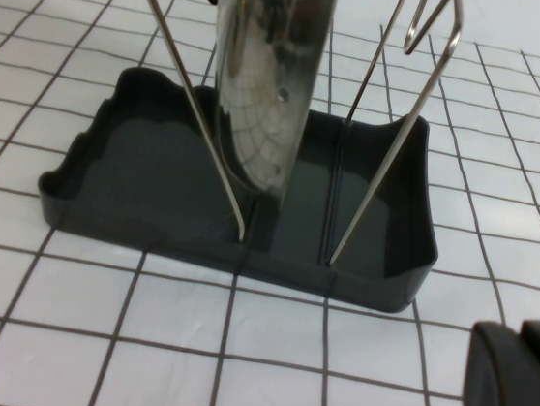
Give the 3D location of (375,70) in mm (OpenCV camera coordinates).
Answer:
(94, -117, 520)

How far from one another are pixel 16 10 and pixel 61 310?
0.297m

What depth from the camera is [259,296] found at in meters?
0.309

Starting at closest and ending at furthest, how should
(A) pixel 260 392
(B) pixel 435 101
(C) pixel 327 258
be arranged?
(A) pixel 260 392, (C) pixel 327 258, (B) pixel 435 101

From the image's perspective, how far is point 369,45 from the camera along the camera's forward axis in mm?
551

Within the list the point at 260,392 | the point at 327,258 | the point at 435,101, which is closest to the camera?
the point at 260,392

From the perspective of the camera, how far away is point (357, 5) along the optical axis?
561mm

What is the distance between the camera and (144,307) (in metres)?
0.290

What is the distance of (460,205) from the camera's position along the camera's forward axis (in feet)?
1.318

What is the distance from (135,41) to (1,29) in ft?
0.318

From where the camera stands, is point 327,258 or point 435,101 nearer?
point 327,258

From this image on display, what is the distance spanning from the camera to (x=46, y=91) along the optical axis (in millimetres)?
404

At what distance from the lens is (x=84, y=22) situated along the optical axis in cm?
47.9

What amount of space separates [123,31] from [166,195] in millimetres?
194

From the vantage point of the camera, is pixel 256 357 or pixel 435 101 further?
pixel 435 101

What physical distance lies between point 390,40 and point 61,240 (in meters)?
0.382

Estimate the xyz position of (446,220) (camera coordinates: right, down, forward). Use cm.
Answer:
(11.7, 1.2, 38.7)

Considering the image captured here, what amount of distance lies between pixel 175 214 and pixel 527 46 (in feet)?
1.403

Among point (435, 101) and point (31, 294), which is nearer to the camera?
point (31, 294)

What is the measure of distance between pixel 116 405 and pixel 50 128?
197 millimetres

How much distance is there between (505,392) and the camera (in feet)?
0.288

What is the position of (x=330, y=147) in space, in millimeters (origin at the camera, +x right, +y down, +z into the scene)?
(43, -40, 420)

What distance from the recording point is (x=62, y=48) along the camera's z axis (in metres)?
0.446
